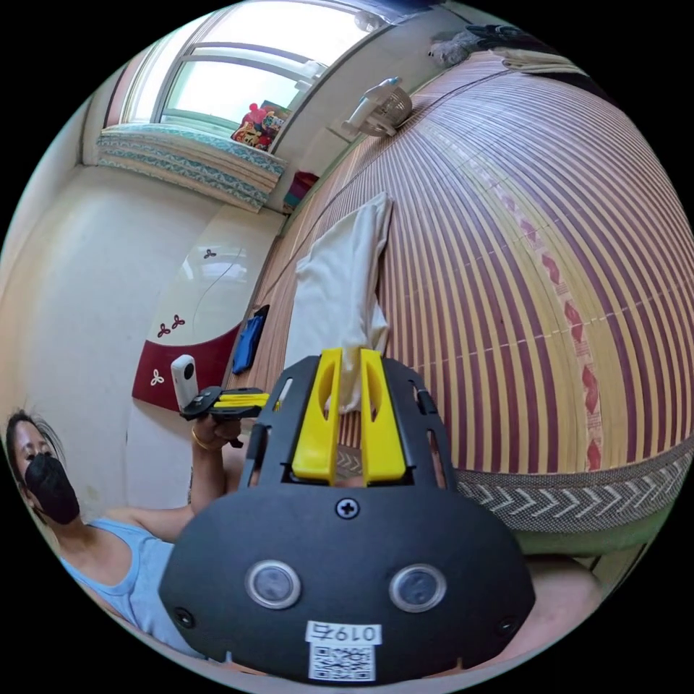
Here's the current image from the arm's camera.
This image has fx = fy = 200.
[INFO] the spot at <371, 210> to the spot at <381, 325> dist (cm): 18.4
[INFO] point-to-point distance the spot at <238, 406>–the spot at <307, 463> (cm): 26.7
[INFO] d(the spot at <319, 180>, the spot at <290, 272>) (cm): 114.0
[INFO] the spot at <290, 272> range from camera (cm): 70.5
[INFO] lens-to-spot at <371, 210> distance (cm): 25.3
[INFO] the spot at <381, 325> camera range (cm): 20.9
[INFO] front-most of the spot at <238, 406>, the spot at <408, 499>: spot at <408, 499>
[INFO] relative depth the spot at <319, 180> wrt the spot at <307, 463> (cm): 115.3
